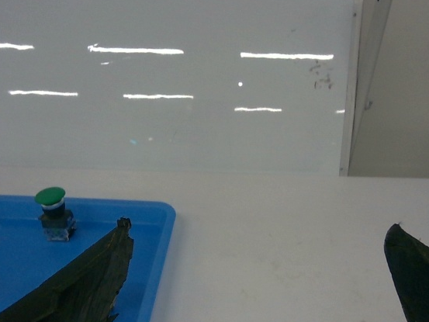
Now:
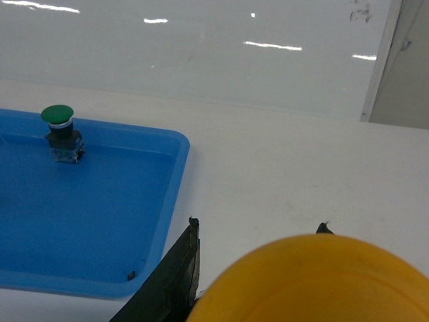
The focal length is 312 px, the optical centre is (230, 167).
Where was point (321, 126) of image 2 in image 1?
[302, 184]
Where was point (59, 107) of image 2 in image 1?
[52, 189]
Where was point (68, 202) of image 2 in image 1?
hidden
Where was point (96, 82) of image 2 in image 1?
[89, 162]
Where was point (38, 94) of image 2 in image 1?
[34, 177]
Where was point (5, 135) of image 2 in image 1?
[0, 219]
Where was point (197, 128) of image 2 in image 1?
[184, 197]
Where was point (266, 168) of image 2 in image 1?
[251, 230]
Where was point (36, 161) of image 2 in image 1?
[29, 243]
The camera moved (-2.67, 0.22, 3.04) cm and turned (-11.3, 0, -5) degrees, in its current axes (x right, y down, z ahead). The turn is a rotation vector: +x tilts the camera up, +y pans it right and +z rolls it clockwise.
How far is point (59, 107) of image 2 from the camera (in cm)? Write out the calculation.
Match in image 1: (52, 189)
Lens distortion: small
With the camera's turn undone = (52, 189) rotated by (11.3, 0, 5) degrees = (52, 111)
Shift in x = 52 - 59 = -7 px, too small to triangulate
Estimated depth ~ 40.1 cm
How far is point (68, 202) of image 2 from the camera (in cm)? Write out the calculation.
Match in image 1: hidden, so can't triangulate
Estimated depth ~ 38.7 cm
